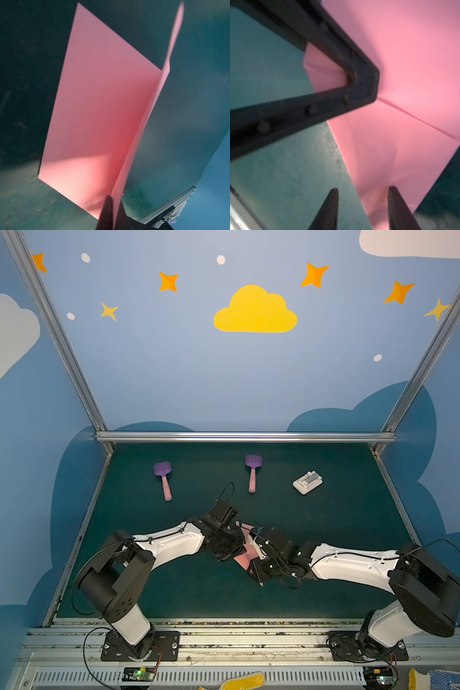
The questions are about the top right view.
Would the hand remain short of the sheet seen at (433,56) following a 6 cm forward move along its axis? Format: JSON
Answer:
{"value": false}
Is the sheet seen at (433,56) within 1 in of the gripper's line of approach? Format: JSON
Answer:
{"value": false}
